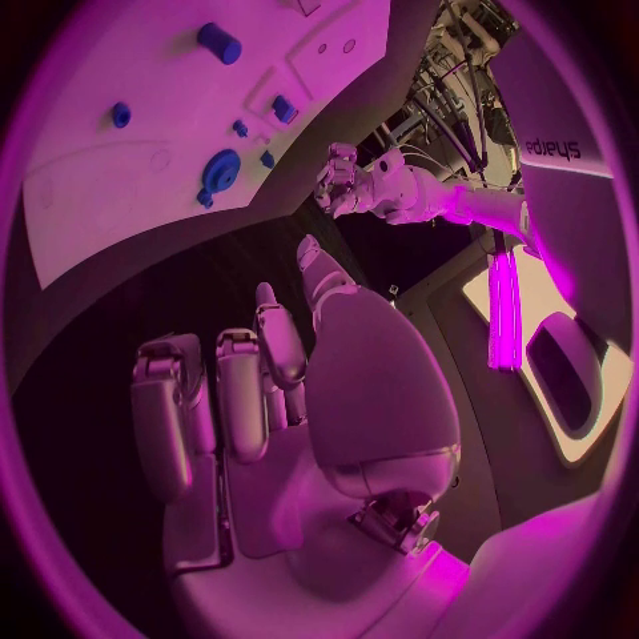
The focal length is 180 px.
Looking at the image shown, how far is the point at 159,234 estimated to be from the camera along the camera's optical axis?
19.8 centimetres

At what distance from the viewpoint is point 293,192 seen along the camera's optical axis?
55.3 centimetres

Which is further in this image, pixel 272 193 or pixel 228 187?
pixel 272 193

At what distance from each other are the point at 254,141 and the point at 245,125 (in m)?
0.044

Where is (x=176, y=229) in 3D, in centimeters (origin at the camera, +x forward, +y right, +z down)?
(22.9, -22.6, -11.7)

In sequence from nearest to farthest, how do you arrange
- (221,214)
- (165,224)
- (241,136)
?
(241,136), (165,224), (221,214)

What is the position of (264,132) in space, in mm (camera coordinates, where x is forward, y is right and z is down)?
(208, -75, -224)

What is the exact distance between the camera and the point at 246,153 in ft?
0.729

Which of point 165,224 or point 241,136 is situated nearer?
point 241,136

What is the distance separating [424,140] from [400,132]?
0.990ft

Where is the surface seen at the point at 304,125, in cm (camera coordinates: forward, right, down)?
(26.1, -1.9, -28.9)

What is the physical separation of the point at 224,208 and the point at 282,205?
0.332 meters

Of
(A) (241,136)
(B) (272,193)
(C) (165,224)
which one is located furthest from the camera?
(B) (272,193)

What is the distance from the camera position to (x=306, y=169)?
465mm

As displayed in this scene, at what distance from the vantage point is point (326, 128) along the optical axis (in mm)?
322

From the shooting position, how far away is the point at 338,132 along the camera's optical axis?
37.6 centimetres

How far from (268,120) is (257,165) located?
96mm

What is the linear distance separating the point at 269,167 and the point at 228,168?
0.094 meters

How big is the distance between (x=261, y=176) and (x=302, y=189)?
33.5cm

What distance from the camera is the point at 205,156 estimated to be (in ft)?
0.535

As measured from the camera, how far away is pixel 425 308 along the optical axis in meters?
2.142

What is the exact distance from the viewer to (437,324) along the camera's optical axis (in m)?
1.845
